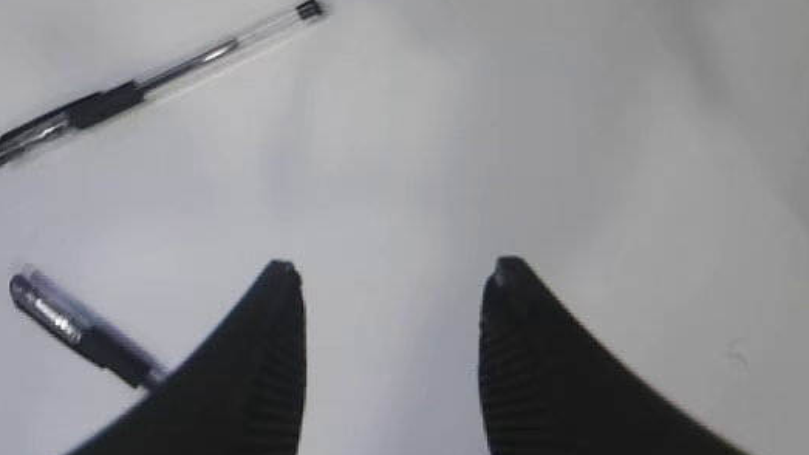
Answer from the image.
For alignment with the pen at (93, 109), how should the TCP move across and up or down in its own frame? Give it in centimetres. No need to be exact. left: 12, down: 5
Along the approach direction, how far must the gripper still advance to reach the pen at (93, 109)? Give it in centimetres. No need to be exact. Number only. 19
